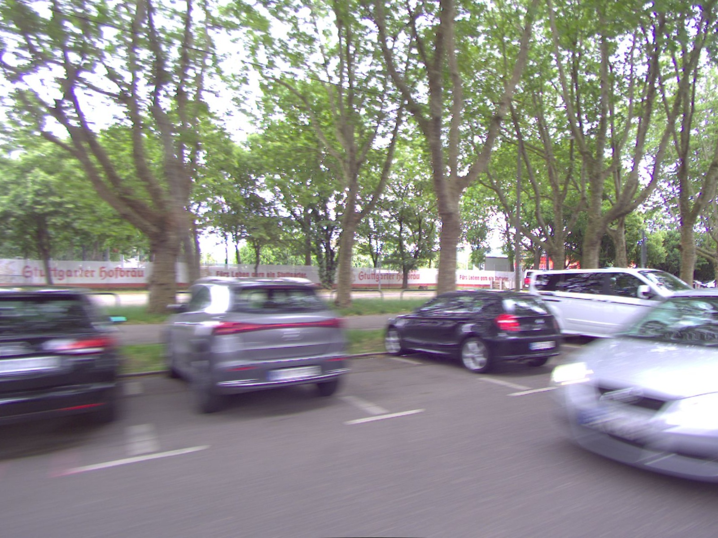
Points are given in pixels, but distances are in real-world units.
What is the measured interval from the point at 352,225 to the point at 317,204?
23.0 meters

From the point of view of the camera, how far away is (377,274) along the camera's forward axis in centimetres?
4713

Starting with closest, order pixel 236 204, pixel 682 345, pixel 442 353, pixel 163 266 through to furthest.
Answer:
pixel 682 345 → pixel 442 353 → pixel 163 266 → pixel 236 204

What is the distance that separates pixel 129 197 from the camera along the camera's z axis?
50.3ft

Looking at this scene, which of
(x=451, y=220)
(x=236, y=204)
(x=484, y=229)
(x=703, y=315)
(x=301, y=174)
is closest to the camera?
(x=703, y=315)

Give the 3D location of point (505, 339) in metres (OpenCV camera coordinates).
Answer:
(2.48, 1.14, 7.36)

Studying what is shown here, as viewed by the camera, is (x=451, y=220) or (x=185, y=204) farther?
(x=451, y=220)

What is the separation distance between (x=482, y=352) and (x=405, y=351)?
2.51 metres

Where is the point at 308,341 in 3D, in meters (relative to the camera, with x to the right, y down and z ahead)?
(-0.60, 0.84, 5.32)

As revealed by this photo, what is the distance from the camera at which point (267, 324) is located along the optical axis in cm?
510

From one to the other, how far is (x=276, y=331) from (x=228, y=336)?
0.53 metres

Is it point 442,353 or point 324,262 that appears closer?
point 442,353

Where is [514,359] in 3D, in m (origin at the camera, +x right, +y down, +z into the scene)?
(3.01, 1.69, 8.39)

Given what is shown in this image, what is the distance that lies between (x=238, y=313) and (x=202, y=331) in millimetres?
455

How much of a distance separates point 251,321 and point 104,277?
35629 millimetres

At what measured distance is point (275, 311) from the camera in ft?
17.1

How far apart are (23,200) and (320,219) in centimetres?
2052

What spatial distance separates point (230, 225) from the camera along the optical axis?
130 ft

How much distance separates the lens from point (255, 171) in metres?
39.7

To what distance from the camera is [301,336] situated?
528 cm

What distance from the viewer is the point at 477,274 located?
175ft

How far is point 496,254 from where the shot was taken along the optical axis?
68115 millimetres
